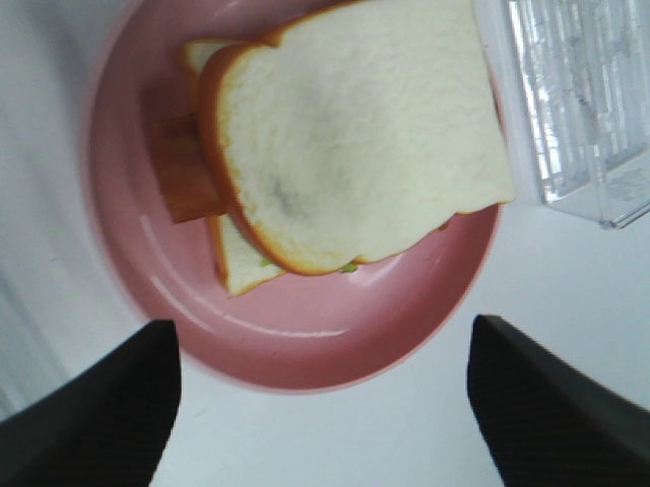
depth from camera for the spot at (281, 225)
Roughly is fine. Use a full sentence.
From the viewpoint of this photo, the spot at (281, 225) is 19 cm away.

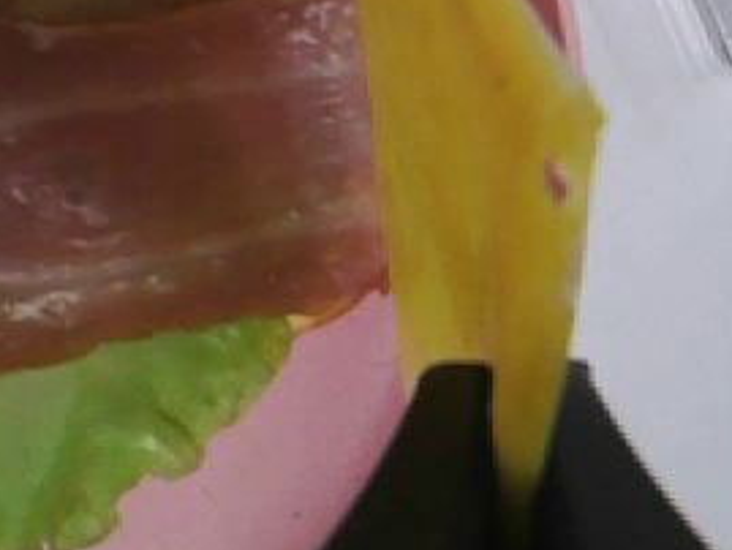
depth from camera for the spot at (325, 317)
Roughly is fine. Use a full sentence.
From the viewpoint of this photo, the spot at (325, 317) is 20 cm away.

